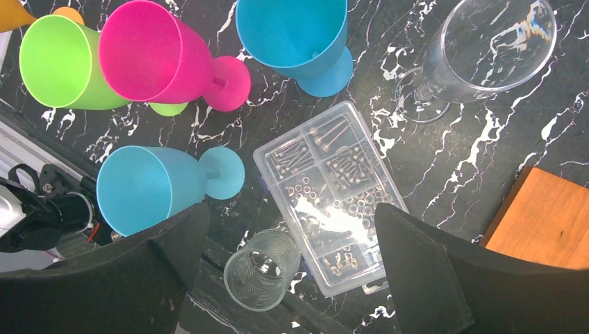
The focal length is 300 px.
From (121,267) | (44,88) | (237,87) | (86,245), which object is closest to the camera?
(121,267)

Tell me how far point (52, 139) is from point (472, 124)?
2.061 feet

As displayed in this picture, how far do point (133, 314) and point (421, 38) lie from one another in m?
0.38

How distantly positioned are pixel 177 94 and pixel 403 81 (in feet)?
0.84

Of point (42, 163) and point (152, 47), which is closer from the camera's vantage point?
point (152, 47)

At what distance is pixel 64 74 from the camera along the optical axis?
1.007ft

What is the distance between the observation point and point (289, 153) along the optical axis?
360mm

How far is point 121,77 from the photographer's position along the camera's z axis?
274 millimetres

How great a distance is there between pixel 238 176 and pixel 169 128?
129 millimetres

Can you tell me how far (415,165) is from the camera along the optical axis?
36.7 cm

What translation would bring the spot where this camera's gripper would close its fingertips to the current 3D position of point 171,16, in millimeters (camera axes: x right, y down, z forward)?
(-98, -143, 93)

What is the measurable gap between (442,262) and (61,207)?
516mm

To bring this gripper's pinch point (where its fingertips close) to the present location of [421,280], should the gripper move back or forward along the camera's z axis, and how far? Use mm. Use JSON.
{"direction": "back", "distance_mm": 54}

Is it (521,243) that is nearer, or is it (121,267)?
(121,267)

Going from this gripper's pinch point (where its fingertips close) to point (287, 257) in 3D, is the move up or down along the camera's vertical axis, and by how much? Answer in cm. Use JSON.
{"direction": "down", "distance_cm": 7.5}

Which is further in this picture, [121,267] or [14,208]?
[14,208]

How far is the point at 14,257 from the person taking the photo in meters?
0.54

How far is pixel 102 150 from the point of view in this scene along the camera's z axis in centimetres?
47.3

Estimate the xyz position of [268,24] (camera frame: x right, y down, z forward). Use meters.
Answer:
(-0.024, -0.129, 0.267)

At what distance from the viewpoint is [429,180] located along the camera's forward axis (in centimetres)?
36.4

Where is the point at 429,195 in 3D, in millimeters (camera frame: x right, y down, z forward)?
(164, 31, 366)

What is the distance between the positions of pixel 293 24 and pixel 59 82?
243 mm

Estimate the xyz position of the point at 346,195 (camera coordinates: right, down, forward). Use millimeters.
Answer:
(60, 30, 353)

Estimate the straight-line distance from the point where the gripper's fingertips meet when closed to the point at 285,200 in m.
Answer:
0.22

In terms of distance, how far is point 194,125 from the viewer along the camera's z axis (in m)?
0.43

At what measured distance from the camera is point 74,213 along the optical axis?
1.467 ft

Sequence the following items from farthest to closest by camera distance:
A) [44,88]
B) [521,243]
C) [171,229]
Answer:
1. [521,243]
2. [44,88]
3. [171,229]
